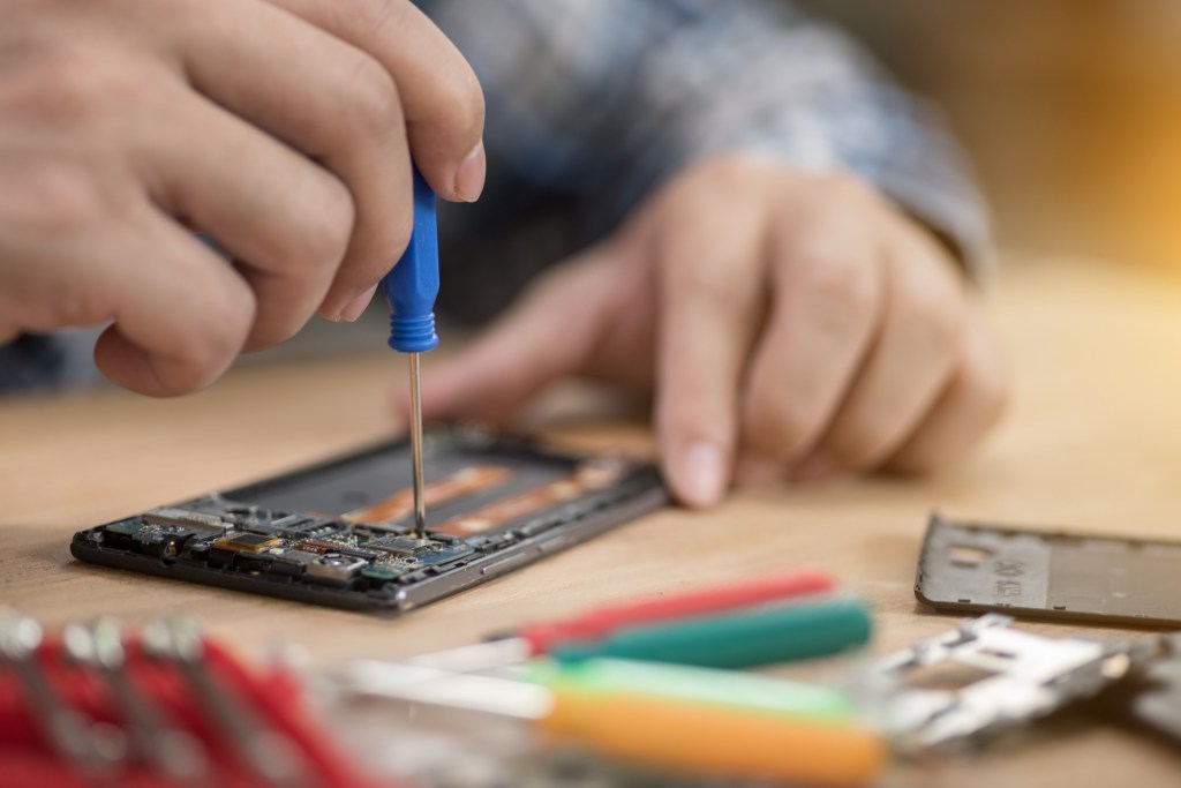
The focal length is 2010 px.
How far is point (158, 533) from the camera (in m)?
0.401
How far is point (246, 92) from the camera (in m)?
0.376
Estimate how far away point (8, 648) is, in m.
0.321
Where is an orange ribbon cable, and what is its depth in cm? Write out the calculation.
Pixel: (434, 494)
Edge pixels: (346, 520), (510, 470)
Size in the image = sqrt((510 - 346)^2 + (520 - 470)^2) = 171 px
Real size ≈ 3.9 cm
Distance = focal length * real size / size in the image = 2010 * 3.9 / 171 = 45.8 cm
